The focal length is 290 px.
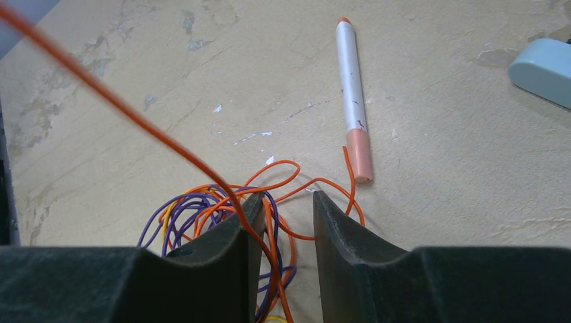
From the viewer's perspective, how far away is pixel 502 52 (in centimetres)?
16.8

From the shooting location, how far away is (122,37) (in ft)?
1.105

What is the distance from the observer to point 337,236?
0.284 ft

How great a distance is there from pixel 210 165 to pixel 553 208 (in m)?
0.203

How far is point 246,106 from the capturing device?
227 millimetres

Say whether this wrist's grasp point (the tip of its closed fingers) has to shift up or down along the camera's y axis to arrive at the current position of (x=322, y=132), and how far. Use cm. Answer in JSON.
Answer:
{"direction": "up", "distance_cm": 3.8}

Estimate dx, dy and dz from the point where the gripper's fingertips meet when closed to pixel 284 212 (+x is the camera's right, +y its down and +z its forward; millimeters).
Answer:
(-2, 14, 35)

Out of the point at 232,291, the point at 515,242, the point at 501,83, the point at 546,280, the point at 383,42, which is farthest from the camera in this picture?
the point at 383,42

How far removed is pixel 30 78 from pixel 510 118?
53.0 centimetres

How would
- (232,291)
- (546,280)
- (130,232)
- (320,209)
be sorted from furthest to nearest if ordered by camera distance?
(130,232), (320,209), (232,291), (546,280)

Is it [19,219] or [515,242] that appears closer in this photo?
[515,242]

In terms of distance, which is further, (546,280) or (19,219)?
(19,219)

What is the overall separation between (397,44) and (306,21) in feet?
0.259

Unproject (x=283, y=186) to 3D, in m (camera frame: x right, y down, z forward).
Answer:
(-0.005, 0.013, 0.191)

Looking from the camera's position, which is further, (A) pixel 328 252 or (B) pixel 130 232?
(B) pixel 130 232

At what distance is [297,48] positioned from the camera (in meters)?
0.229

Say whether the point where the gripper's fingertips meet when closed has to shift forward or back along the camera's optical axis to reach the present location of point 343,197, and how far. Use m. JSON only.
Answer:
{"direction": "forward", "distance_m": 0.024}

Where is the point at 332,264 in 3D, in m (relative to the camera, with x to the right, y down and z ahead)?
(0.011, 0.026, 0.078)

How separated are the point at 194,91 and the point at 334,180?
0.155 meters

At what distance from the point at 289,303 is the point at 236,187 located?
0.083 meters

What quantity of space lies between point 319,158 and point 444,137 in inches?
2.89

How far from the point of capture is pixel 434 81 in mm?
178

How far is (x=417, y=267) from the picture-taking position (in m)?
0.035

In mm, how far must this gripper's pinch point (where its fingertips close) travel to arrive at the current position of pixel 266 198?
37

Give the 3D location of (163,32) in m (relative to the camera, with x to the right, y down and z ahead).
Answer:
(-0.136, -0.142, 0.308)

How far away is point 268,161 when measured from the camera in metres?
0.202

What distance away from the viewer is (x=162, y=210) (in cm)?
22.2
